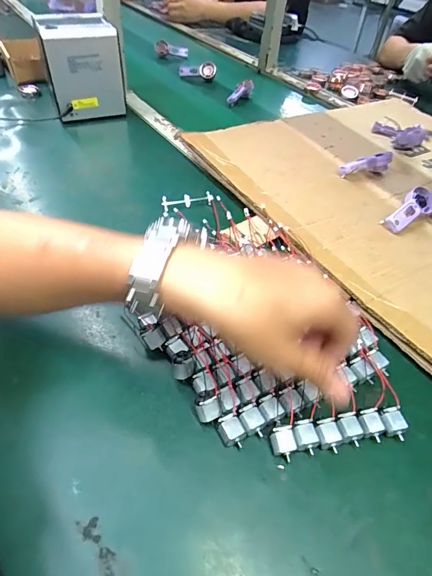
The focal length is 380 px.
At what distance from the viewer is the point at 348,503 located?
0.287 metres

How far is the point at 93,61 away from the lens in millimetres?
650

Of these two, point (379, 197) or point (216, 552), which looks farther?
point (379, 197)

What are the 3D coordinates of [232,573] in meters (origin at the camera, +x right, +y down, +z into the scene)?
(0.011, 0.194, 0.256)

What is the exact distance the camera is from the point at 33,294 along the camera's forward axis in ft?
0.977

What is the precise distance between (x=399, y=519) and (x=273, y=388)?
132mm

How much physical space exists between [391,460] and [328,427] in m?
0.055

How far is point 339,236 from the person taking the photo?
0.484 m

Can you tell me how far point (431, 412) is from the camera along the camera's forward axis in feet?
1.094

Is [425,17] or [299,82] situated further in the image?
[425,17]

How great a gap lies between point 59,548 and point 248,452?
15.1 centimetres

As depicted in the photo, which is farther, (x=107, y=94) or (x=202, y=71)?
(x=202, y=71)

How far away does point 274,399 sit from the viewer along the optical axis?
0.329 m

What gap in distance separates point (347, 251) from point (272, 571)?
1.092 feet

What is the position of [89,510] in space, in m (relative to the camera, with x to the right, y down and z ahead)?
(-0.093, 0.164, 0.278)

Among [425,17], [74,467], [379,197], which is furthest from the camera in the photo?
[425,17]

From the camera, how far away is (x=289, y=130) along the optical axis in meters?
0.675

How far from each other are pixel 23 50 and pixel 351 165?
0.780 m

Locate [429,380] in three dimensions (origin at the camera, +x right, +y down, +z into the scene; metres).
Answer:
(0.202, 0.087, 0.356)

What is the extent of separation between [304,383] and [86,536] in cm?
20.6

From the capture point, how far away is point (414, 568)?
0.859ft

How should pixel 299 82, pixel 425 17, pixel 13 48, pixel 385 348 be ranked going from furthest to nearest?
pixel 425 17
pixel 299 82
pixel 13 48
pixel 385 348

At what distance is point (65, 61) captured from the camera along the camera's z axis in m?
0.636
